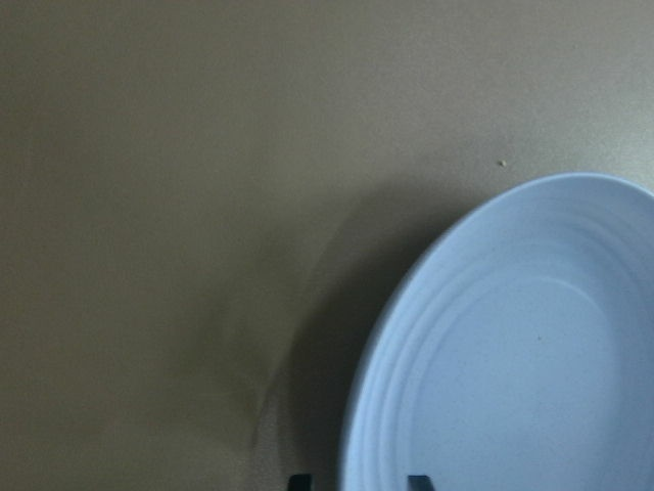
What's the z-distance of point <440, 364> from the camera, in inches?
8.0
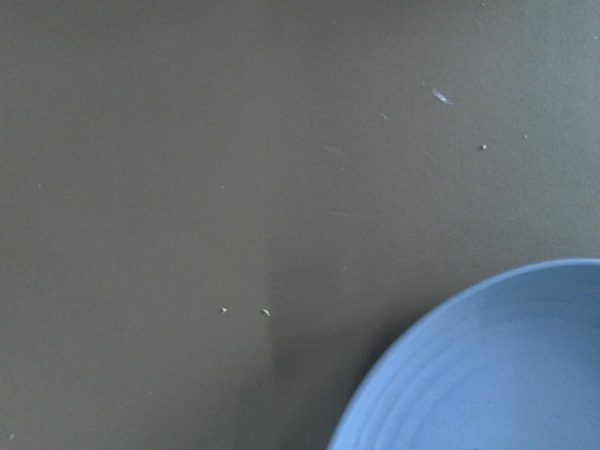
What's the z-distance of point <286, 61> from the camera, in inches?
7.4
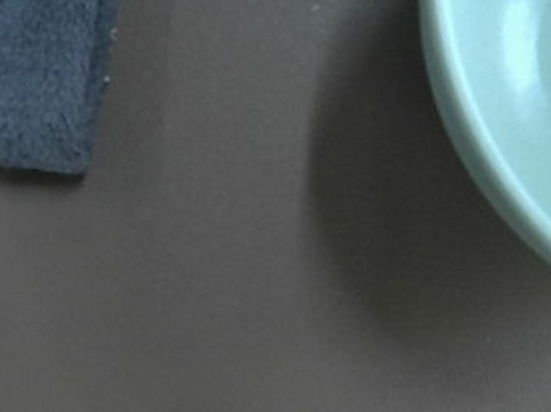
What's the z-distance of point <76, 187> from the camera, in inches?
6.9
